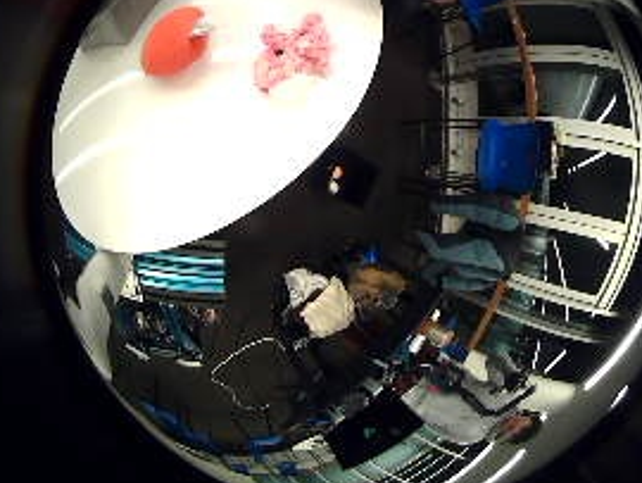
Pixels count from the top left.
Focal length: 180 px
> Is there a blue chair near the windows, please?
Yes, there is a blue chair near the windows.
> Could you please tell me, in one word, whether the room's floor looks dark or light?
Dark
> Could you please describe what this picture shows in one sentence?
A fisheye view shows a white table with a rounded red-orange object and a fuzzy pink item on it, in a cluttered room with chairs, dark windows and a person near the lower right.
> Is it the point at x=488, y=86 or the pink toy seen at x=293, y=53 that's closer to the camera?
Of the point at x=488, y=86 and the pink toy seen at x=293, y=53, the lower depth value goes to the pink toy seen at x=293, y=53.
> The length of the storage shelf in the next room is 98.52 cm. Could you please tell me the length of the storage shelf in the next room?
It is 98.52 cm.
